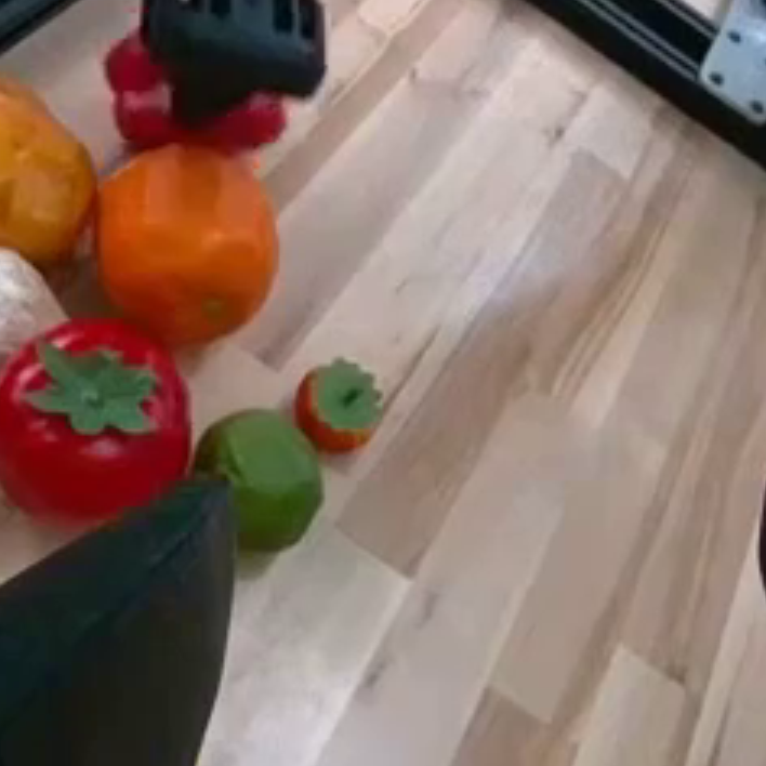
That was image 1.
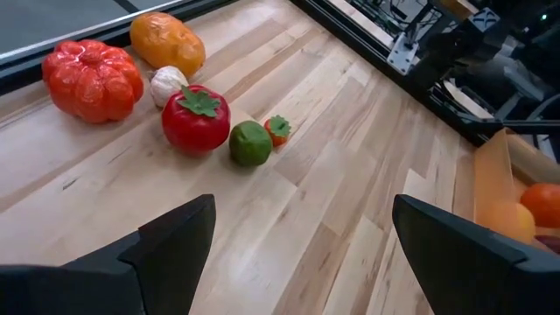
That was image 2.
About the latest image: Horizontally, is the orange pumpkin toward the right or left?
left

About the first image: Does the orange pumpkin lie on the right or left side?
left

